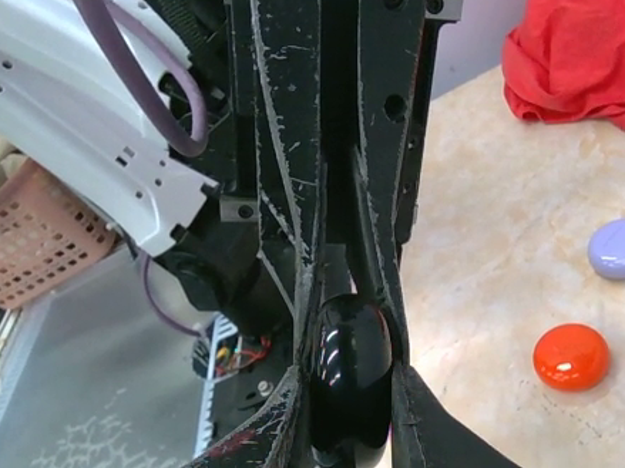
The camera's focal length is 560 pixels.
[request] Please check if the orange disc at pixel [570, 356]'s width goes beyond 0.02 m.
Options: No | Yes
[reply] Yes
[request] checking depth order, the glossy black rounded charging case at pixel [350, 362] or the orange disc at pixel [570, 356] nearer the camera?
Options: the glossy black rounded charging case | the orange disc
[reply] the glossy black rounded charging case
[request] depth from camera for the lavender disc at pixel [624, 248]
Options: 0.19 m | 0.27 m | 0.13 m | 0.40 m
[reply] 0.40 m
